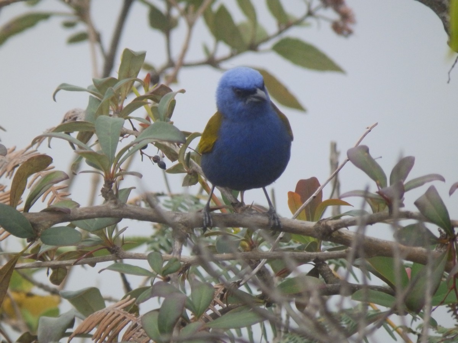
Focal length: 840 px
the blue bird near column 244, row 139 width ... 6.8 cm.
measured depth of the thin twig near column 303, row 206 ... 49.4 cm.
the blue bird near column 244, row 139 z-depth ... 62.7 cm.
